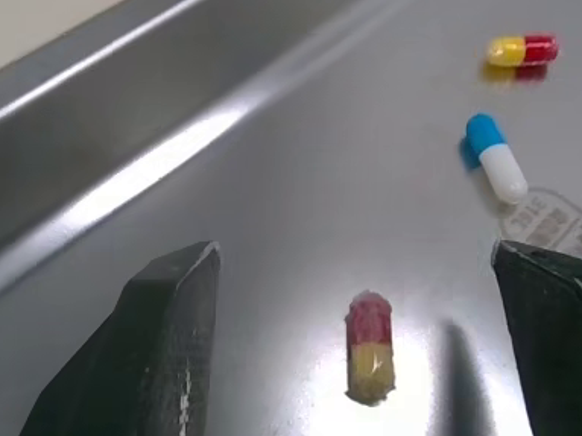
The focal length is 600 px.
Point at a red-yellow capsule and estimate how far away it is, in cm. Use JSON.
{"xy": [368, 345], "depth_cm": 11.3}
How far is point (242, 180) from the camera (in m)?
0.138
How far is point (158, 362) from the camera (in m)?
0.068
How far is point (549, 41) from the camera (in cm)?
15.7
